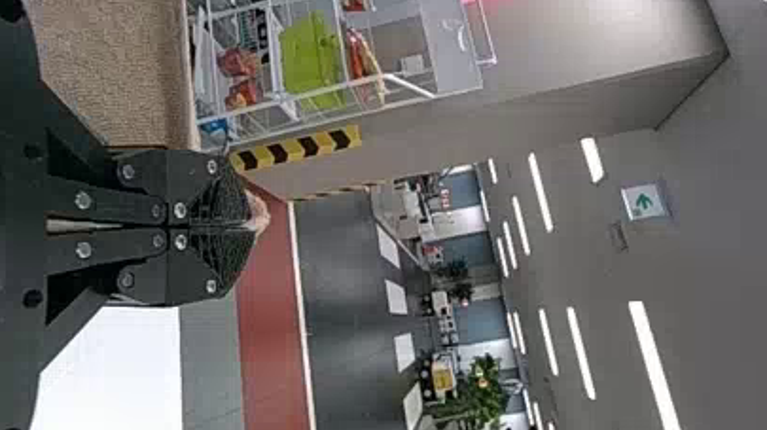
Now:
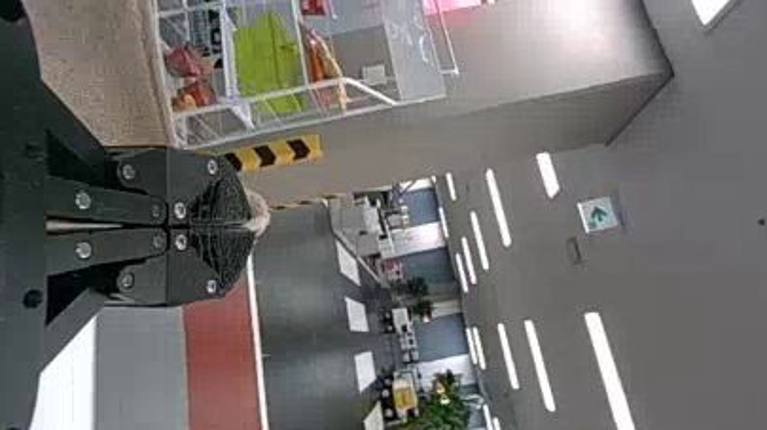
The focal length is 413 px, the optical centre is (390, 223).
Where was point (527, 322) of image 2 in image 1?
[569, 309]
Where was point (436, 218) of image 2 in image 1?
[477, 202]
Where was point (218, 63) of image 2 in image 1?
[265, 58]
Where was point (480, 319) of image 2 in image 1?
[520, 303]
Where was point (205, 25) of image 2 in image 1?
[252, 21]
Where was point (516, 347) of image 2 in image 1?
[557, 333]
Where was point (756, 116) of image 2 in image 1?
out of view
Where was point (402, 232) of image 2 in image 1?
[443, 214]
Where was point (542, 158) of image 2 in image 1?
[587, 142]
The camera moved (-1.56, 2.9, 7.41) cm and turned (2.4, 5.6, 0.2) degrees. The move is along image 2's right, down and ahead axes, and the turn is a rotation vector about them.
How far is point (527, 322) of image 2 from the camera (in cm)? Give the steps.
Match in image 1: (569, 309)
Lens distortion: small
With the camera's turn undone = (569, 309) rotated by (-2.4, -5.6, -0.2) degrees = (525, 323)
Shift in x = 525 - 527 = -2 px, too small to triangulate
Estimated depth ~ 621.3 cm
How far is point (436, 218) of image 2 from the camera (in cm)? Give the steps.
Match in image 1: (477, 202)
Lens distortion: small
With the camera's turn undone = (477, 202) rotated by (-2.4, -5.6, -0.2) degrees = (435, 219)
Shift in x = 435 - 436 = -1 px, too small to triangulate
Estimated depth ~ 1209.3 cm
